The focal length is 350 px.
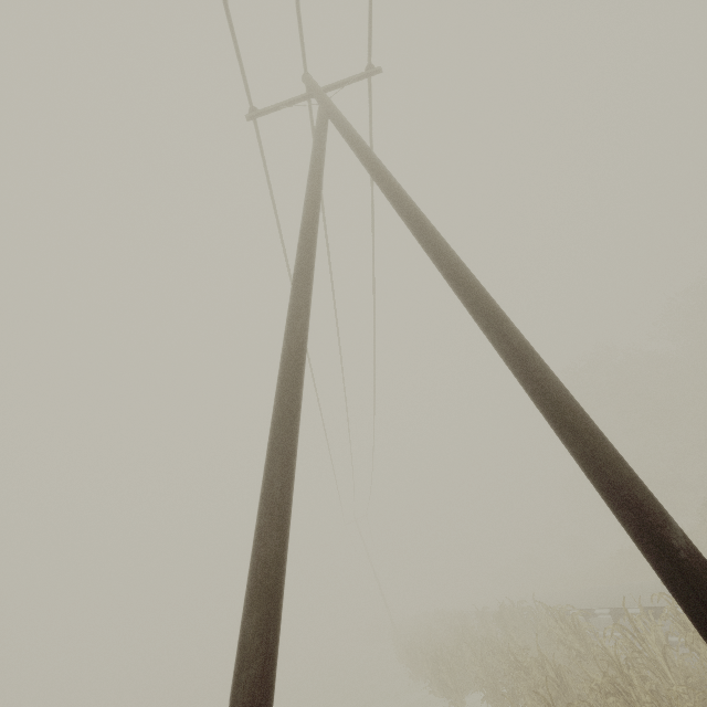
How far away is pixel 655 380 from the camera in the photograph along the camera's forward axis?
104 ft

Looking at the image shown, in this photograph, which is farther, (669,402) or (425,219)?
(669,402)

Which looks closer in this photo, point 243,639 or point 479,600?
point 243,639

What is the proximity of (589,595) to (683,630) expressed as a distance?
18.3 m

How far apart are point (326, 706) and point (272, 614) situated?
30.9 metres

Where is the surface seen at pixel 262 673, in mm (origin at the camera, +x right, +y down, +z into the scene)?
(-542, 1901, 2102)

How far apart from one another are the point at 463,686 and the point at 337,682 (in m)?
26.1

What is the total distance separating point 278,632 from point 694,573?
246cm

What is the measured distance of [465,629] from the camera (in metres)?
18.8

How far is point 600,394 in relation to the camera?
3438 cm

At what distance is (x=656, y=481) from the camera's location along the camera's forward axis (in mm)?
29203

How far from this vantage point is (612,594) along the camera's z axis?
1930 centimetres

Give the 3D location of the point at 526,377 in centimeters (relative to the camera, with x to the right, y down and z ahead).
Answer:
(138, 19, 283)

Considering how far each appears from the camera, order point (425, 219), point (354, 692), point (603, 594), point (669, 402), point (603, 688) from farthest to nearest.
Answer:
point (669, 402) > point (354, 692) > point (603, 594) > point (603, 688) > point (425, 219)

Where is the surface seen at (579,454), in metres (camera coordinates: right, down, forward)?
(1.58, 0.71, 2.47)

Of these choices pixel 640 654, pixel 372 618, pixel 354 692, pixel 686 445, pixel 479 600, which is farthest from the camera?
pixel 372 618

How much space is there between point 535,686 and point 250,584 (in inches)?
416

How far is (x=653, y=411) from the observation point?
29875 mm

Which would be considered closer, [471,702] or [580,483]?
[471,702]

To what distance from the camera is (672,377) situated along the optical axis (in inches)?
1180

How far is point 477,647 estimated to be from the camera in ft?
48.2
